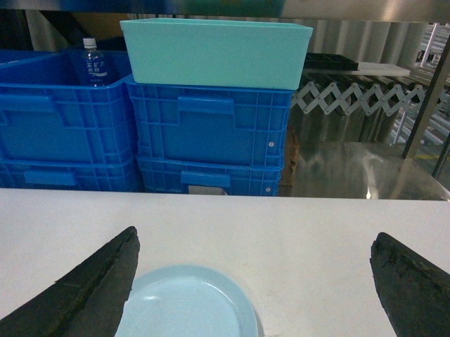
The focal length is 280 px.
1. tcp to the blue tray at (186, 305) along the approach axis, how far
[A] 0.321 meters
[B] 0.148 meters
[B]
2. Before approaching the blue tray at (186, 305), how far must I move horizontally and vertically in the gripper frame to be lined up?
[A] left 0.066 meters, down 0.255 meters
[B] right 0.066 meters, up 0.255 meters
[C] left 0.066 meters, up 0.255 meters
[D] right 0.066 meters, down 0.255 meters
[A]
